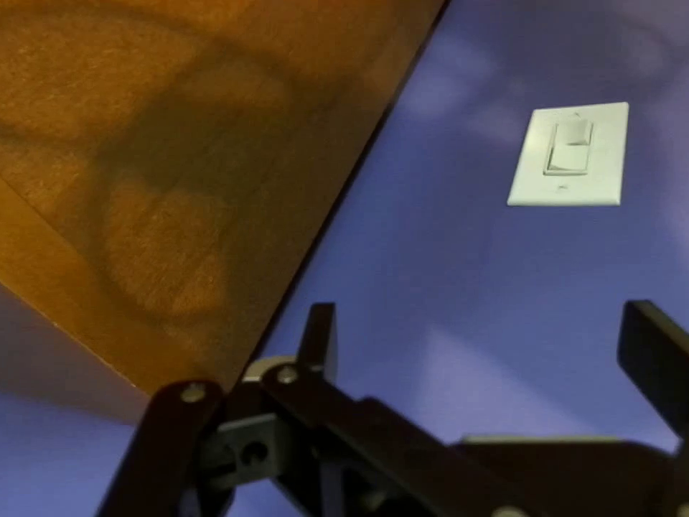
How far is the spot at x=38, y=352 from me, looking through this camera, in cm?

30.6cm

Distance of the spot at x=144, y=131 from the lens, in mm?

290mm

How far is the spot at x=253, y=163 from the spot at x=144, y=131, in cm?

9.0cm

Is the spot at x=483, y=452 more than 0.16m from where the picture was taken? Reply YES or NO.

NO

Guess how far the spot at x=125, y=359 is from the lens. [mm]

286mm

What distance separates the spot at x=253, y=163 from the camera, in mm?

368mm

